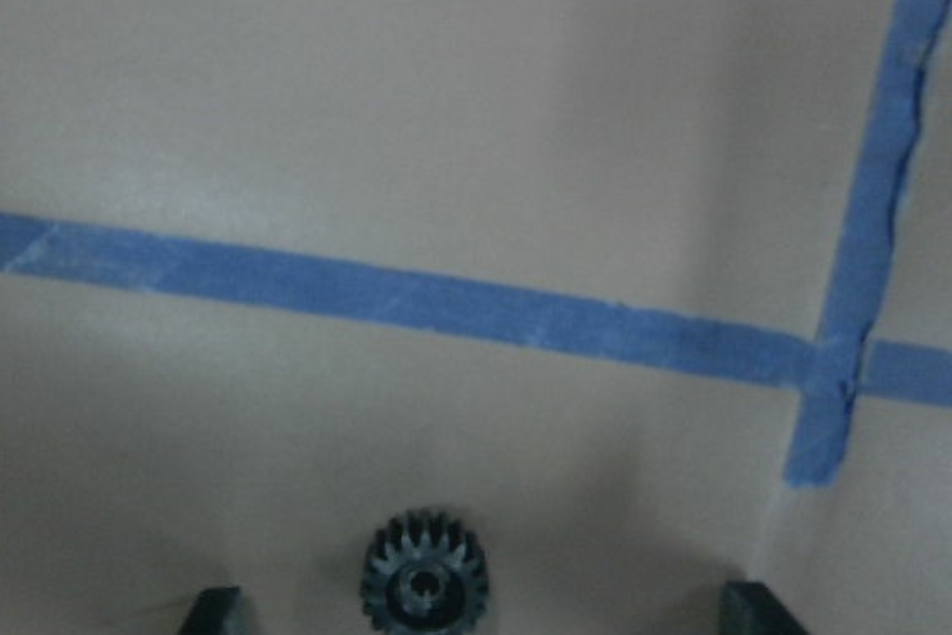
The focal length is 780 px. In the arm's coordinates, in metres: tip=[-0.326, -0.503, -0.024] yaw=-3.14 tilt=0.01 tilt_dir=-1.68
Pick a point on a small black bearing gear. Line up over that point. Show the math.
Small black bearing gear: at (427, 583)
Spot straight below the gripper: (477, 601)
Gap right in the image ≈ -0.010 m
Gap up in the image ≈ 0.013 m
Image right, in the arm's axes = (cos(yaw), sin(yaw)) = (cos(-3.14), sin(-3.14)) = (-1.000, -0.002)
Image up, in the arm's axes = (-sin(yaw), cos(yaw)) = (0.002, -1.000)
Move = gap right × image right + gap up × image up = -0.010 × (-1.000, -0.002) + 0.013 × (0.002, -1.000) = (0.010, -0.013) m
New position = tip + move = (-0.326, -0.503) + (0.010, -0.013) = (-0.316, -0.516) m
Length of the move = √(0.010² + (-0.013)²) = 0.016 m
Lined up to begin with (within 0.02 m)? 0.016 < 0.02, so yes
